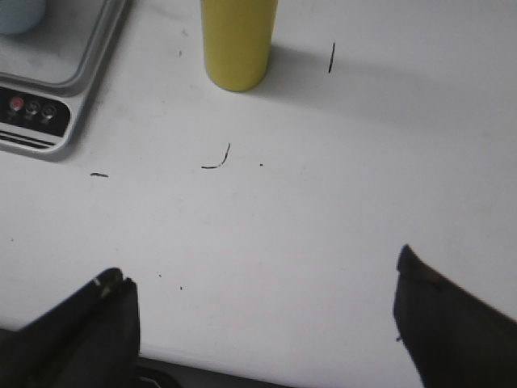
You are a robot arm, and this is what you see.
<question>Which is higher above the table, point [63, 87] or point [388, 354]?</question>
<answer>It's point [63, 87].</answer>
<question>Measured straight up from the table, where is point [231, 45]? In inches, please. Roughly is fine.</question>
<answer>It's 3 in up.</answer>
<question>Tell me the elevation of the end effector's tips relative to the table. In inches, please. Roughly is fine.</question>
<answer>The drop is 9 in.</answer>
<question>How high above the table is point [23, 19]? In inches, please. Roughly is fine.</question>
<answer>Its height is 2 in.</answer>
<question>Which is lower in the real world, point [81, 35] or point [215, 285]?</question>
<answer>Point [215, 285] is lower.</answer>
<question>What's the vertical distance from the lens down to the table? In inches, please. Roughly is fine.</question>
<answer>The camera is at 14 in.</answer>
